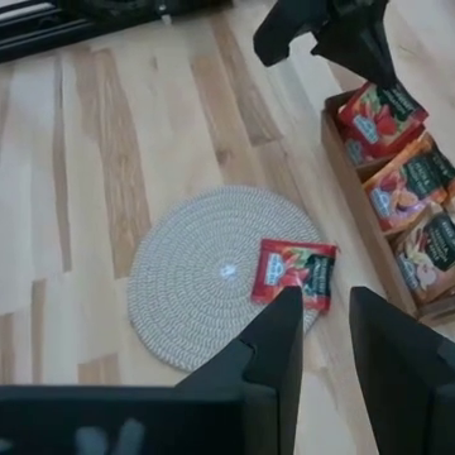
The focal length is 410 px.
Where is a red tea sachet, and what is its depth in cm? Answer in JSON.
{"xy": [383, 116], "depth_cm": 40.8}
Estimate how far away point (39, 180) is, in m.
0.486
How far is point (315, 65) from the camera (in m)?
0.540
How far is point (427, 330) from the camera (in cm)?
7.9
